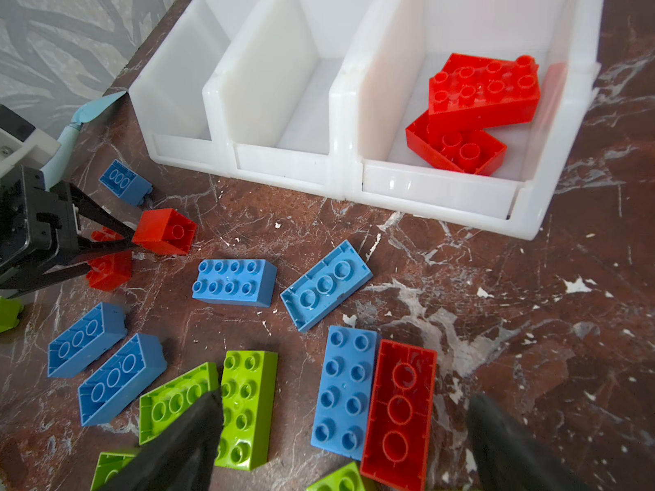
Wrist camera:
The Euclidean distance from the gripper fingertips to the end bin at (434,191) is thirteen centimetres.
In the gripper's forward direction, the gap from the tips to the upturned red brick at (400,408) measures four centimetres.
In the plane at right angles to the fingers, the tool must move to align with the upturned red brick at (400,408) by three centimetres right and five centimetres down.
